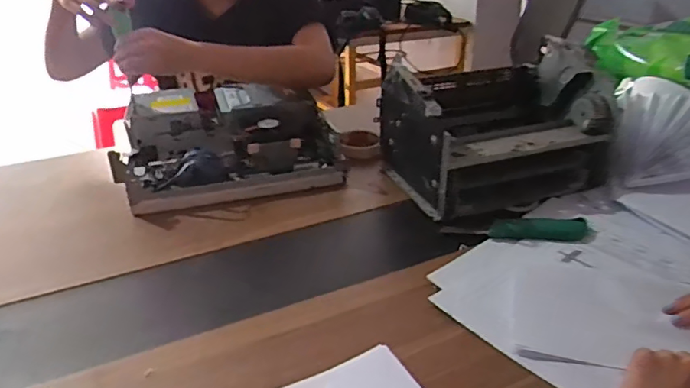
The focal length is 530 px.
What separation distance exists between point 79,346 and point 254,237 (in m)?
0.263

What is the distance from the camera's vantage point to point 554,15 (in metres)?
1.779

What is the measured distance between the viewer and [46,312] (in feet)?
1.941

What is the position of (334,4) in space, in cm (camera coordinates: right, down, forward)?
(-4.5, -82.3, 231.4)

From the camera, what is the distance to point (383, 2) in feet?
8.659

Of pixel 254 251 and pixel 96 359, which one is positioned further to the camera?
pixel 254 251

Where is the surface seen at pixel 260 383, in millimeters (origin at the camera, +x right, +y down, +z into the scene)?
(-80, 178, 502)

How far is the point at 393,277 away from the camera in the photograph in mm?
649

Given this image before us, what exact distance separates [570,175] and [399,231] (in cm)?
29.4

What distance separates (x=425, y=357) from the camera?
0.536 meters

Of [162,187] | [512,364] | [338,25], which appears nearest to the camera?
[512,364]

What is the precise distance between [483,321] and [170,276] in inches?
14.30

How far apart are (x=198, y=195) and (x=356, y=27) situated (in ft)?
5.664

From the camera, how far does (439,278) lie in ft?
2.109

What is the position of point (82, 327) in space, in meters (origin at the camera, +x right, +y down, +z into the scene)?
(-0.281, 0.143, 0.572)

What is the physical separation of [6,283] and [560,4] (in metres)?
1.769

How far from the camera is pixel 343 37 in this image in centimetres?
231.9

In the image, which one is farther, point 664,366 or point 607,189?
point 607,189

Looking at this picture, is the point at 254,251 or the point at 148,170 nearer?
the point at 254,251

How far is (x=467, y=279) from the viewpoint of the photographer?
2.094ft

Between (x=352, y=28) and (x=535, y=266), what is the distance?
187.6 centimetres

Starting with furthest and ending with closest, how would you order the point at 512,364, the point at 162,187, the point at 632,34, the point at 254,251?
1. the point at 632,34
2. the point at 162,187
3. the point at 254,251
4. the point at 512,364

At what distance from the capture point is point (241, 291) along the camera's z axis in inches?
26.71
